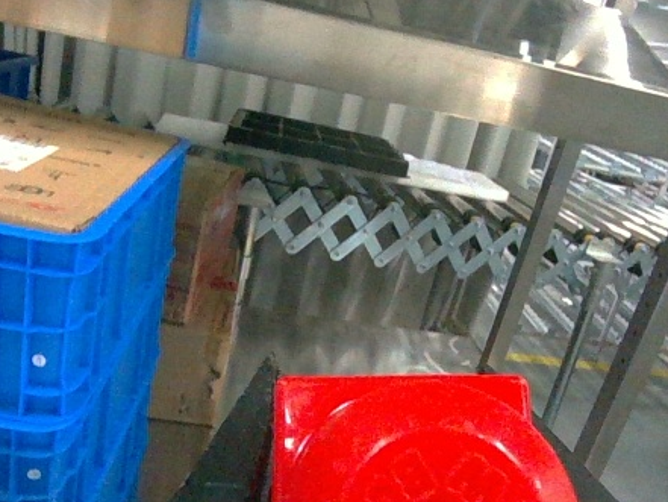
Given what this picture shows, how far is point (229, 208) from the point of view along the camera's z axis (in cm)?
108.7

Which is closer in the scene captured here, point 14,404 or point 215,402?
point 14,404

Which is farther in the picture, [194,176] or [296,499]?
[194,176]

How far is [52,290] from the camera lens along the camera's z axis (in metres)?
0.438

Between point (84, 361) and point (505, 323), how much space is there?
3.285ft

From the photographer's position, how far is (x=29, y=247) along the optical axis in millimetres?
418

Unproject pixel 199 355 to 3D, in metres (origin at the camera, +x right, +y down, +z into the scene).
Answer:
(-0.214, 0.166, 0.956)

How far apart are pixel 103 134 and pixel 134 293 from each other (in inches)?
9.01

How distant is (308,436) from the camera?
0.070m

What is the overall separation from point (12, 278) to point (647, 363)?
2.879ft

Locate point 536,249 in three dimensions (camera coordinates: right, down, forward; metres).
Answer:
(0.418, -0.003, 1.262)

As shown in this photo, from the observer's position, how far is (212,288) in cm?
107.0

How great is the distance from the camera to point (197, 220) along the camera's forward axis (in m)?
0.875

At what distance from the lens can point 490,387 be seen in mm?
83

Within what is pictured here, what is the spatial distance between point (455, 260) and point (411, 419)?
58.93 inches

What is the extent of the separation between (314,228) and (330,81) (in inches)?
29.67

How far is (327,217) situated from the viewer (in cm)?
143.4

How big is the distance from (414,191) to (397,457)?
61.42 inches

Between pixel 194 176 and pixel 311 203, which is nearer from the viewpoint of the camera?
pixel 194 176

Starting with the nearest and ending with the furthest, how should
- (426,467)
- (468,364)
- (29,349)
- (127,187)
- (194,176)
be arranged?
(426,467), (29,349), (127,187), (194,176), (468,364)

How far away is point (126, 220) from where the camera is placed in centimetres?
53.5

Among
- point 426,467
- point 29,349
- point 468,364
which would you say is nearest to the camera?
point 426,467

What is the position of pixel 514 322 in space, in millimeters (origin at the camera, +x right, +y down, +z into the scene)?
(386, 154, 1314)
